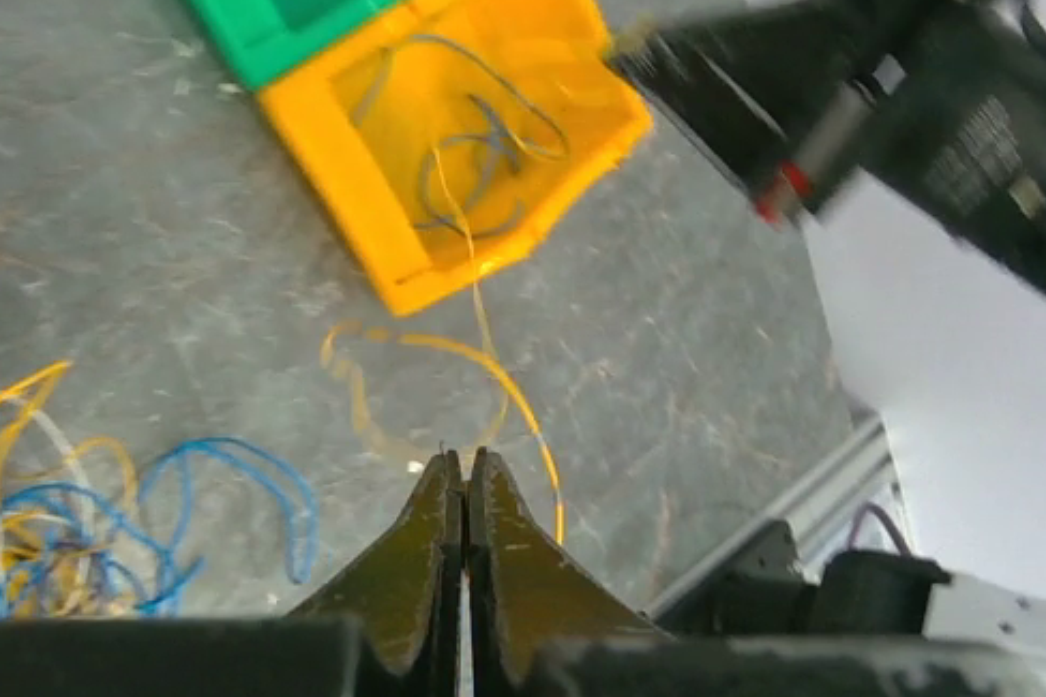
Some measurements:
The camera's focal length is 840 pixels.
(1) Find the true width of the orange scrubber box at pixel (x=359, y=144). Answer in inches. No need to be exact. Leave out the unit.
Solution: 5
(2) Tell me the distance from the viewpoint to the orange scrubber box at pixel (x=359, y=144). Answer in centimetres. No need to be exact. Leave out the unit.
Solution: 37
